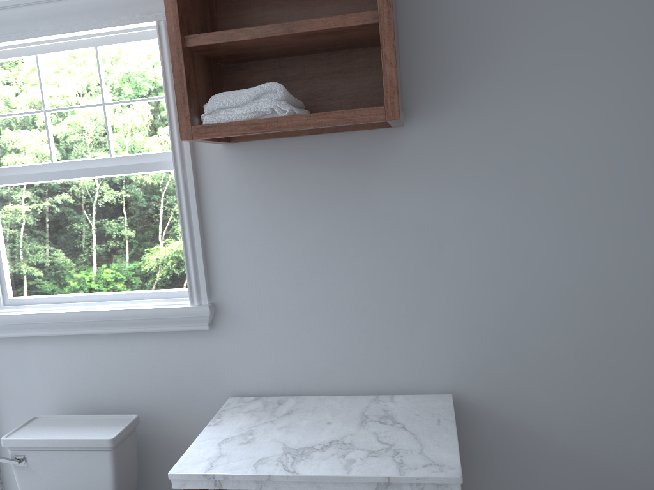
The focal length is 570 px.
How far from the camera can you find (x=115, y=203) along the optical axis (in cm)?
1365

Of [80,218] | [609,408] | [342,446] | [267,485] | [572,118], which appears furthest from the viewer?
[80,218]

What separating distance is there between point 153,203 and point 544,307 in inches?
511

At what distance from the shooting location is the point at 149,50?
46.6 feet

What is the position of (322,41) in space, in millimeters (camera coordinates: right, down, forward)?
(-15, -622, 1732)

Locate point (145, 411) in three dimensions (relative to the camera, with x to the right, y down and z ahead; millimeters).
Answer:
(-717, 659, 2236)

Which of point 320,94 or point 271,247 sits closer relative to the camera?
point 320,94

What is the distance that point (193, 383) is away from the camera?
2182 millimetres

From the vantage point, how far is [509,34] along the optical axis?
1813 millimetres

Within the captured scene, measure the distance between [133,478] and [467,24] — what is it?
2008 millimetres

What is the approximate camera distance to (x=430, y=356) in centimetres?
201

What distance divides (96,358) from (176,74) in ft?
3.96

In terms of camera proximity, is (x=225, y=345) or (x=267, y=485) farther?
(x=225, y=345)

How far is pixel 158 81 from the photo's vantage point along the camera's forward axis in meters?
14.2

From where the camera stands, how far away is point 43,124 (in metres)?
13.5

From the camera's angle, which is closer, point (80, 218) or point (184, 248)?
point (184, 248)

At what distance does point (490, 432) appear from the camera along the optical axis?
202cm

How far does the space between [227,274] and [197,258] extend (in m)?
0.12

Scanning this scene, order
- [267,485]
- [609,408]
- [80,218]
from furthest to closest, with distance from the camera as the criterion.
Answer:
[80,218], [609,408], [267,485]

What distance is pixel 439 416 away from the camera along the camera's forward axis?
184cm

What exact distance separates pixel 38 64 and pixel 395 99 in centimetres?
146

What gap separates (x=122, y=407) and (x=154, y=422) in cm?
15

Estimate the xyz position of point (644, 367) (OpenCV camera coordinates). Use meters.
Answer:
(1.06, 0.41, 1.90)
